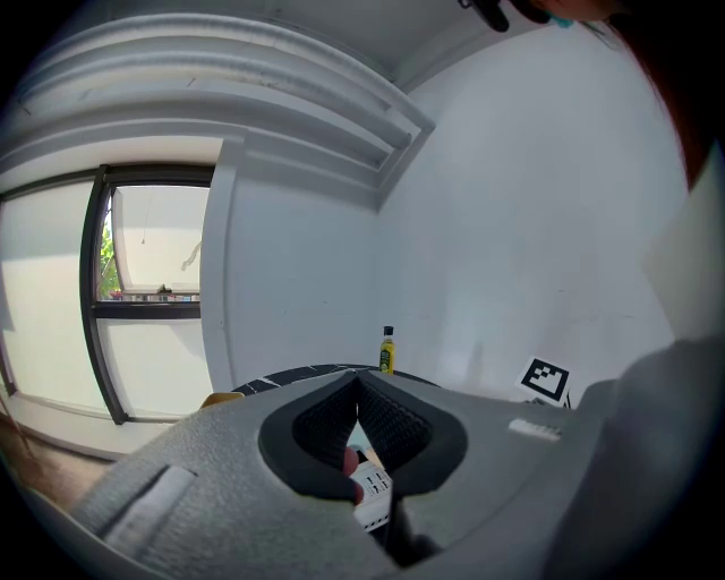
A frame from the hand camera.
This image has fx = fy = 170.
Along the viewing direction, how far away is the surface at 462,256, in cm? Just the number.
71.6

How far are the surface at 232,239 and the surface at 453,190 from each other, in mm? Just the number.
1112

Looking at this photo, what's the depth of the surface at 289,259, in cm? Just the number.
86.9

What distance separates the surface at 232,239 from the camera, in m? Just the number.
0.701

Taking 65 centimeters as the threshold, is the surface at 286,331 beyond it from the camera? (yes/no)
yes

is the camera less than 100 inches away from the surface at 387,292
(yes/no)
yes

